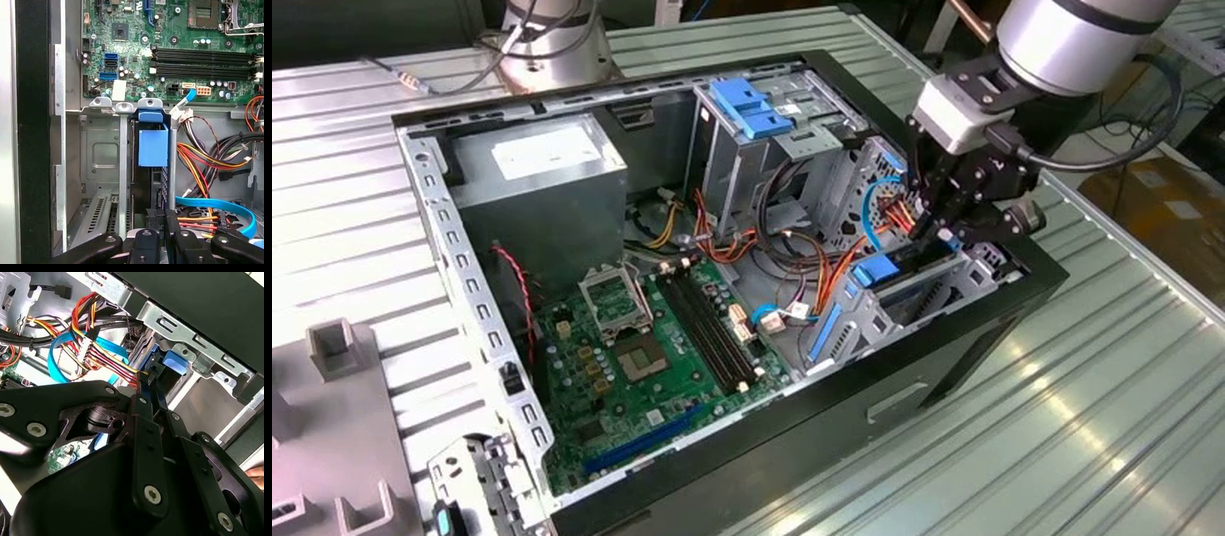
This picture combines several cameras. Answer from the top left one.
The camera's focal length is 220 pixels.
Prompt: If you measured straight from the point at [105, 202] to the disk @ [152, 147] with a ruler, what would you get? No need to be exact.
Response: 158 mm

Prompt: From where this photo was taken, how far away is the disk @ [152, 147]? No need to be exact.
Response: 155 mm

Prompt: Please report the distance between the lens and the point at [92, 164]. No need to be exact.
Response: 312 mm

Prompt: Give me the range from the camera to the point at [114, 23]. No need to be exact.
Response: 286 mm

